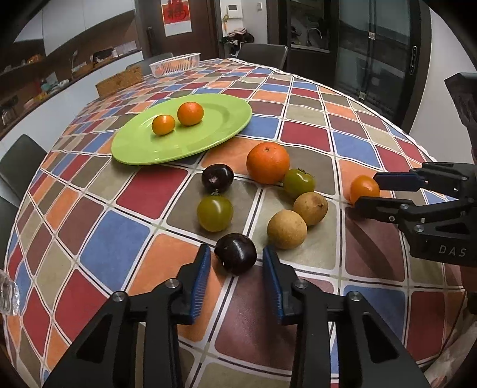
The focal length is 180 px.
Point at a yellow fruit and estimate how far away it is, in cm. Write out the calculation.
Pixel: (287, 231)
Edge pixels: (273, 243), (300, 216)
Span in the image = √((300 - 273)² + (243 - 216)²) = 38 px
Physical span ≈ 2.6 cm
Distance from the camera = focal length · physical span / span in the image = 180 · 2.6 / 38 = 12.3 cm
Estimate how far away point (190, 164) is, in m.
0.199
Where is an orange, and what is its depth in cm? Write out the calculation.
Pixel: (269, 159)
Edge pixels: (246, 162), (289, 162)
Span in the image = 289 - 246 = 43 px
Physical span ≈ 3.9 cm
Distance from the camera = focal length · physical span / span in the image = 180 · 3.9 / 43 = 16.3 cm
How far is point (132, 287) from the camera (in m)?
0.114
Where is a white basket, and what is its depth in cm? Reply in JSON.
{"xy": [179, 64], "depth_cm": 62.5}
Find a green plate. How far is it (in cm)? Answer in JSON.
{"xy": [227, 113], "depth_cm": 25.7}
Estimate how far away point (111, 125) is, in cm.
32.4
